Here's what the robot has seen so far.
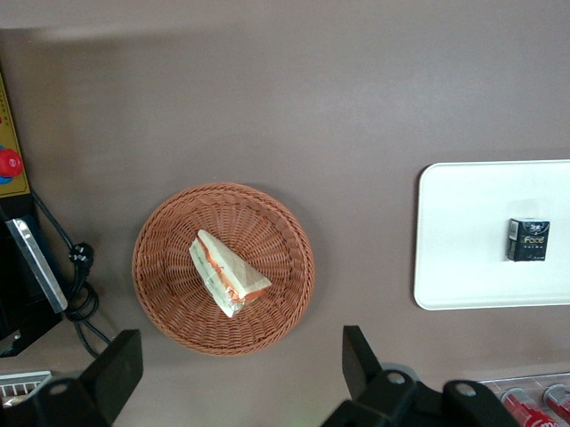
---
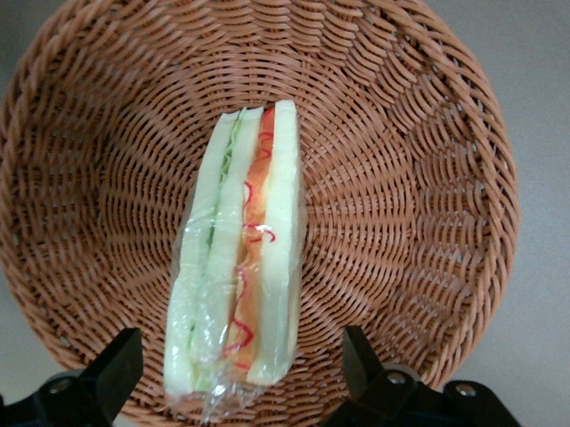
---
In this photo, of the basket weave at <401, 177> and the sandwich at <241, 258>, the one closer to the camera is the sandwich.
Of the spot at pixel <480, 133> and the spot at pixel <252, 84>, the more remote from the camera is the spot at pixel <252, 84>.
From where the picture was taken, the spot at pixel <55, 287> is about 21.8cm away.
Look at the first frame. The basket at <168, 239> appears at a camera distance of 58.3cm.
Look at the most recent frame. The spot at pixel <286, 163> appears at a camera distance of 17.1cm.
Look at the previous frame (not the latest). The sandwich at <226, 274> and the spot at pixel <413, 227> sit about 33.2cm from each other.
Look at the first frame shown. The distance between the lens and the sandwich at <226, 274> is 50.6cm.
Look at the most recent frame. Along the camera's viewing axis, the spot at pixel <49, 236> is 21.6cm out.
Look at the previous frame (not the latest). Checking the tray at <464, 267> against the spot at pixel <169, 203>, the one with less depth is the spot at pixel <169, 203>.
